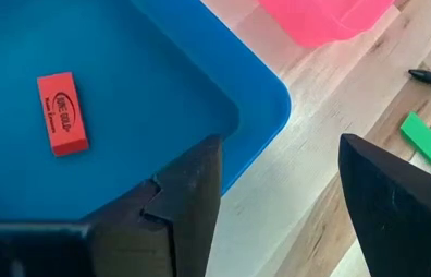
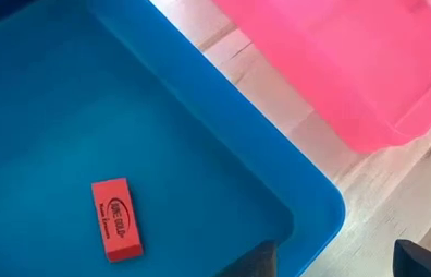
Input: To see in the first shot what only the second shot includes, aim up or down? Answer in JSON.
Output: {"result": "up"}
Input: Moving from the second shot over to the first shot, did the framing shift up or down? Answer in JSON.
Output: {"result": "down"}
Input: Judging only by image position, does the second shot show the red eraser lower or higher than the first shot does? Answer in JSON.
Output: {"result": "lower"}
